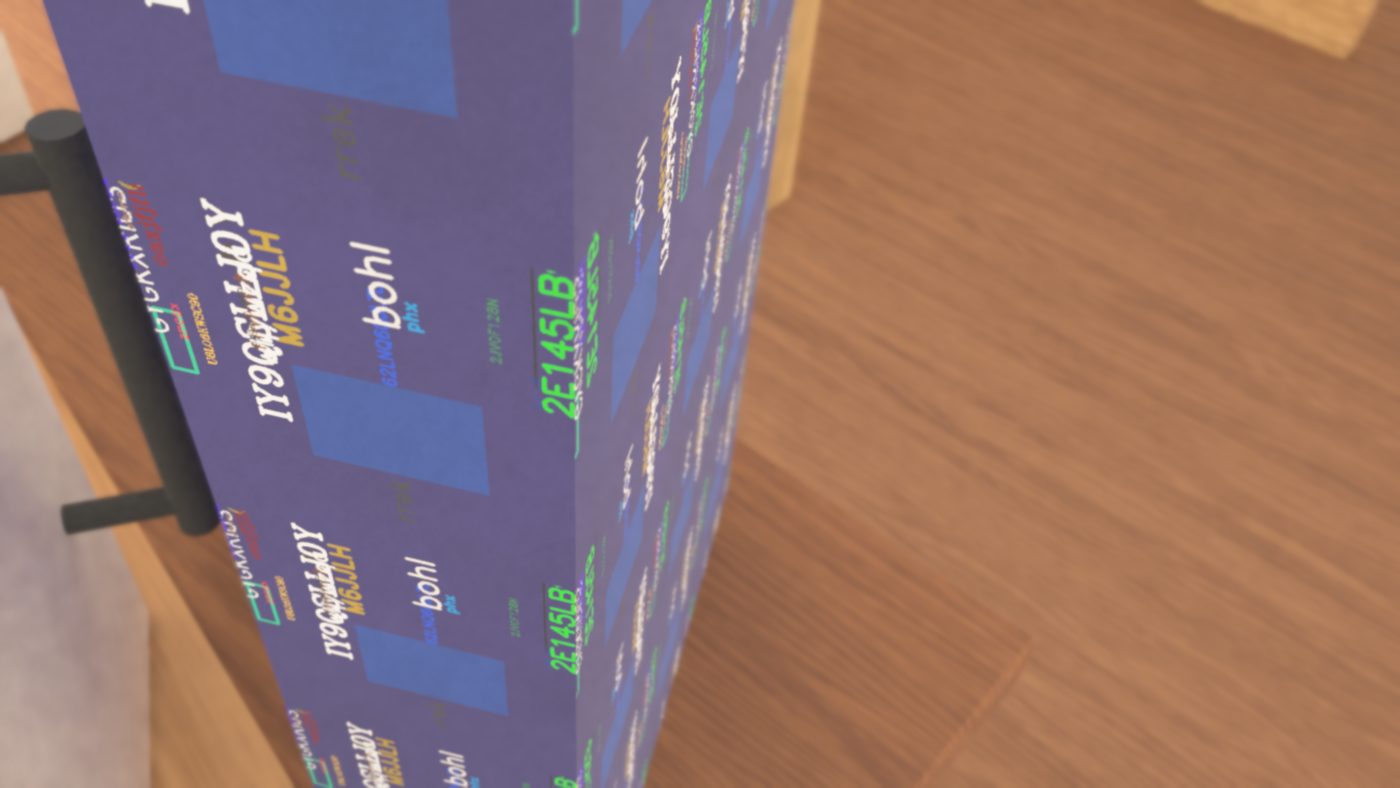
**Question:** What's the camera depth reading for point (187, 437) (millimeters)? Roughly is fine.
**Answer:** 291

**Question:** Report the depth value at point (634, 422). (in millimeters) Roughly is fine.
**Answer:** 192

**Question:** Please compare point (50, 488) and point (215, 439) and say which is nearer to the camera.
**Answer:** point (215, 439)

**Question:** Point (1263, 14) is how far from the camera (millimeters)? Roughly is fine.
**Answer:** 2494

**Question:** How far is point (763, 166) from me, looking through this camera (millimeters)? Roughly is fine.
**Answer:** 311

**Question:** Depth estimate for point (815, 324), please. (in millimeters) Roughly is fine.
**Answer:** 1759

